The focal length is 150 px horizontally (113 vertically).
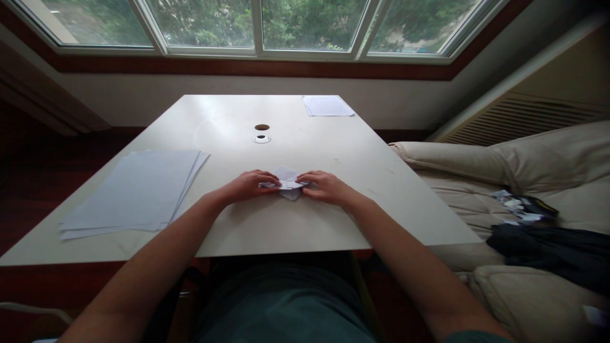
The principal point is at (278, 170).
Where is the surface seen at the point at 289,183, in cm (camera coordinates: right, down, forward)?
(2.9, 4.4, 38.2)

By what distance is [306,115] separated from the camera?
27.31 inches

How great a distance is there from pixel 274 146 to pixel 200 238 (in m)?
0.391

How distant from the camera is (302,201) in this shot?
0.354 metres

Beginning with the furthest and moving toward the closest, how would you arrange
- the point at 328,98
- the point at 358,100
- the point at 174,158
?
1. the point at 358,100
2. the point at 328,98
3. the point at 174,158

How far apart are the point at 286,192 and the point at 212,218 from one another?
17.5cm

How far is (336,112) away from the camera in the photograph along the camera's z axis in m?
0.713

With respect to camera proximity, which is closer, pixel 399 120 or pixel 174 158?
pixel 174 158

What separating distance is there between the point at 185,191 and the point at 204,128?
14.99 inches

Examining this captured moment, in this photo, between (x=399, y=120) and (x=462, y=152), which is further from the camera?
(x=399, y=120)

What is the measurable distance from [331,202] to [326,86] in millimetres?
1630

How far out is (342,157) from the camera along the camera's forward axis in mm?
479

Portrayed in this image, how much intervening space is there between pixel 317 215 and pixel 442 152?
1.077 m

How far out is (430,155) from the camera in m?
0.876

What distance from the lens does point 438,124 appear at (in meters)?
1.543

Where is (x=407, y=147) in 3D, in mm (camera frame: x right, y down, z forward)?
(795, -193, 918)

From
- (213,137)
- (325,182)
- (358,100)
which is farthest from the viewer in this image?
(358,100)

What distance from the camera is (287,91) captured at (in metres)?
1.379

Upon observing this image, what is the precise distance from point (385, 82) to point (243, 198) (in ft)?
6.249

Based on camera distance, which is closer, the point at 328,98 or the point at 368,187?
the point at 368,187

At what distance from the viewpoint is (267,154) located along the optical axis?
1.578 feet

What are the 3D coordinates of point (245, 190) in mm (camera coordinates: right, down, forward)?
(-69, 54, 311)

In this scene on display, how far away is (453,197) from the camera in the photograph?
2.585ft
